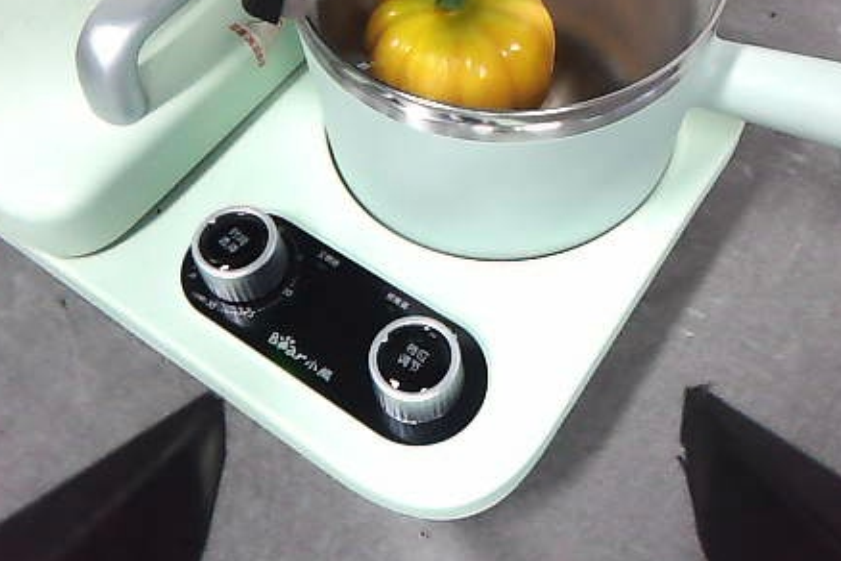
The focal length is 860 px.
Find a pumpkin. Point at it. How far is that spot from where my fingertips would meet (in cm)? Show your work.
Where the fingertips would meet: at (455, 420), depth ≈ 12.3 cm
Pumpkin: at (461, 33), depth ≈ 34.5 cm
Ahead = object depth - fingertip depth = 34.5 - 12.3 = 22.2 cm
Right of the fingertips ≈ 0.4 cm
Down from the fingertips ≈ -10.1 cm
Total distance = √(ahead² + right² + down²) = √(22.2² + 0.4² + (-10.1)²) = 24.4 cm
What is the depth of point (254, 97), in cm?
38.3
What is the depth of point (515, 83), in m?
0.348
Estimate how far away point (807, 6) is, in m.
0.494
